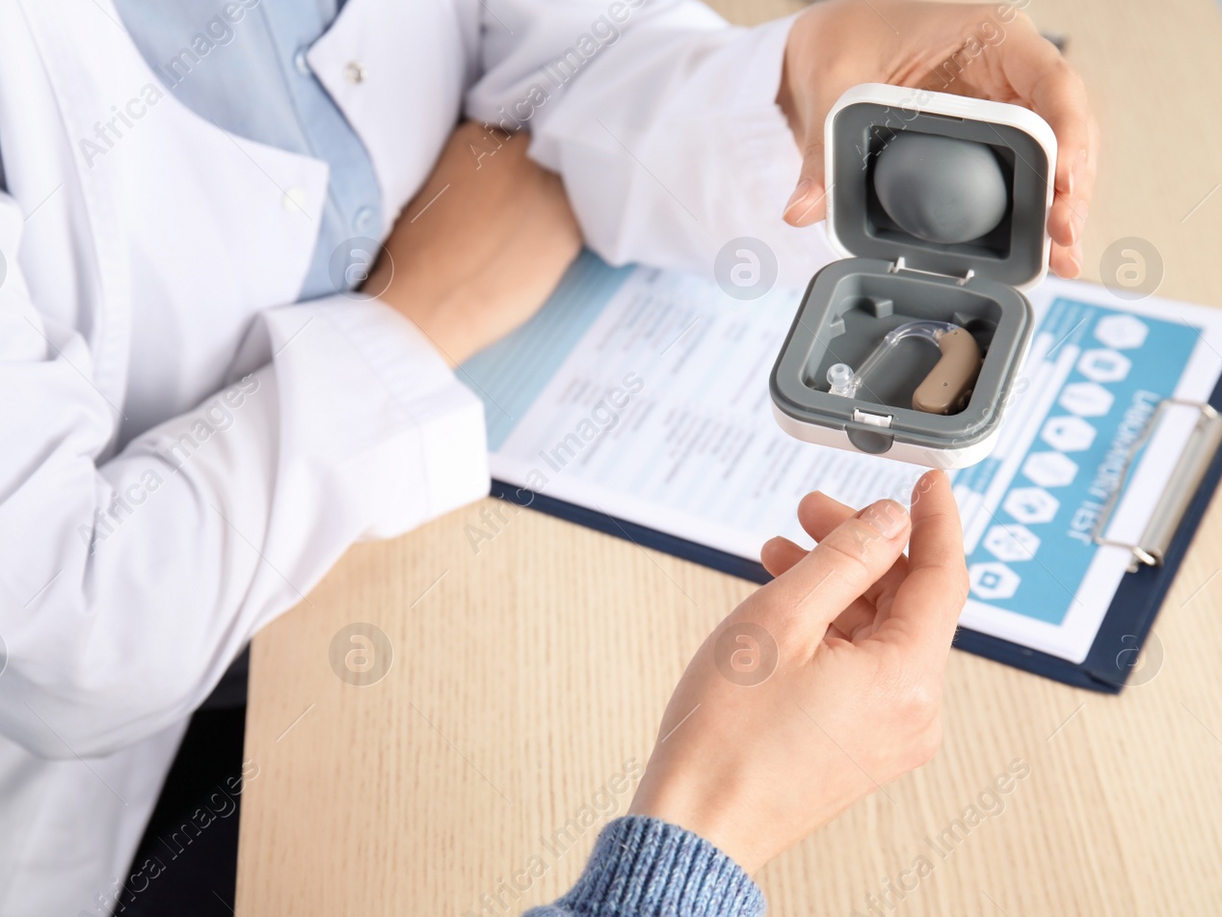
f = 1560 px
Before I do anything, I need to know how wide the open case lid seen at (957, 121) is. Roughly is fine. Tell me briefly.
The open case lid seen at (957, 121) measures 75 mm across.
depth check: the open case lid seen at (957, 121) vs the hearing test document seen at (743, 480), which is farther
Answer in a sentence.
As for the open case lid seen at (957, 121) and the hearing test document seen at (743, 480), the farther away is the hearing test document.
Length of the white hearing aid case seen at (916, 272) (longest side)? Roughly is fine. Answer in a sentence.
Judging from the image, the white hearing aid case seen at (916, 272) is about 118 mm long.
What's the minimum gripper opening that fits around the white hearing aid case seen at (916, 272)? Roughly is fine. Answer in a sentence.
A grasp on the white hearing aid case seen at (916, 272) requires a jaw opening of about 65 mm.
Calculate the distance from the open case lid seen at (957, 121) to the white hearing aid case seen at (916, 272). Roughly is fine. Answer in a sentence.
The white hearing aid case seen at (916, 272) lies at a distance from the open case lid seen at (957, 121) of about 57 mm.
